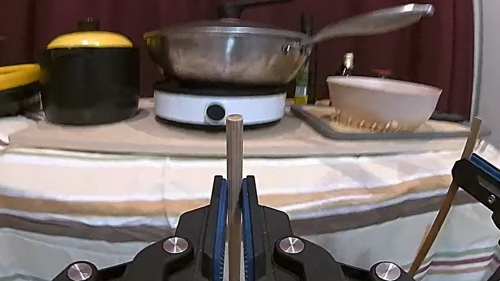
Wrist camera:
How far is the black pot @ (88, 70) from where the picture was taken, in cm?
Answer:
49.6 centimeters, roughly.
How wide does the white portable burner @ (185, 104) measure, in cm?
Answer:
6.2 centimeters
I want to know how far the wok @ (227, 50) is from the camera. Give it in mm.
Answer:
The depth is 443 millimeters.
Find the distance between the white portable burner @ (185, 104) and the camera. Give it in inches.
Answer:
Depth: 18.8 inches.
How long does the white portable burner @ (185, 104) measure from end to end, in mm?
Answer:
About 227 millimeters, I think.
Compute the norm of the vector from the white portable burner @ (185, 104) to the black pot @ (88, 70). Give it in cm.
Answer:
It's about 19.0 centimeters.
